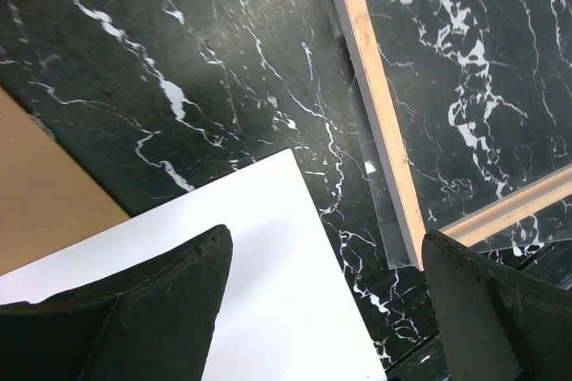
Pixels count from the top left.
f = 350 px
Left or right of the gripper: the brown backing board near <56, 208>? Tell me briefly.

Relative to my fingers, the brown backing board near <56, 208> is on my left.

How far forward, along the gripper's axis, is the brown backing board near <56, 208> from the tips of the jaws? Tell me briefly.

The axial distance from the jaws to the brown backing board near <56, 208> is 0.061 metres.

